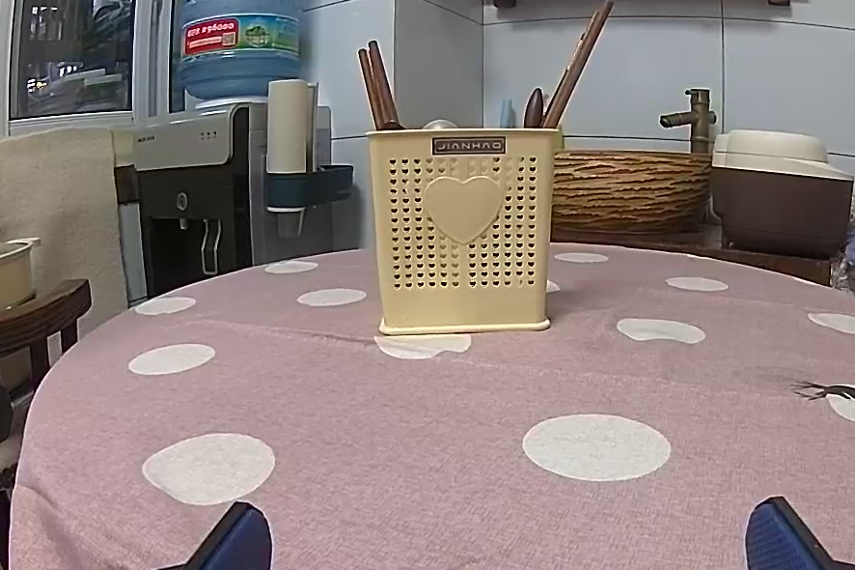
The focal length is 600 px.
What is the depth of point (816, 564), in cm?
8.3
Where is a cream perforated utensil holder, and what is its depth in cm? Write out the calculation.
Location: (462, 232)
Edges: (376, 233), (549, 227)
Apparent size = sqrt((549 - 376)**2 + (233 - 227)**2) = 173 px
True size ~ 12.9 cm
Distance = focal length * true size / apparent size = 600 * 12.9 / 173 = 44.7 cm
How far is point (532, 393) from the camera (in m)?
0.344
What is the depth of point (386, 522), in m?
0.219
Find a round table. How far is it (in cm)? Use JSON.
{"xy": [469, 467], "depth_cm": 26.3}
